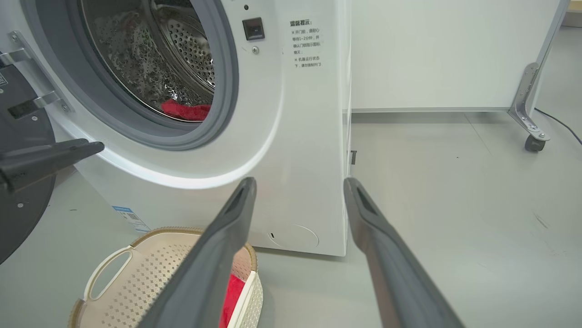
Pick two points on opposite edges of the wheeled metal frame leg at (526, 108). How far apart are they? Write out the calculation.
Physical size ≈ 23.4 cm
Endpoints: (522, 77), (532, 151)
Size in pixels = √((532 − 522)² + (151 − 77)²) = 75 px
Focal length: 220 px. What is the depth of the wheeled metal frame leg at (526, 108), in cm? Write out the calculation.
Depth = focal length × physical size ÷ size in pixels = 220 × 23.4 ÷ 75 = 68.6 cm
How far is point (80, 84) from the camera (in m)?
0.343
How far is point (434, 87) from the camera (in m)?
0.755
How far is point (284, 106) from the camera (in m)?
0.268
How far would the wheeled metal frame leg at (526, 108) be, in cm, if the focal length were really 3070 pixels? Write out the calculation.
Depth = focal length × physical size ÷ size in pixels = 3070 × 23.4 ÷ 75 = 957.8 cm
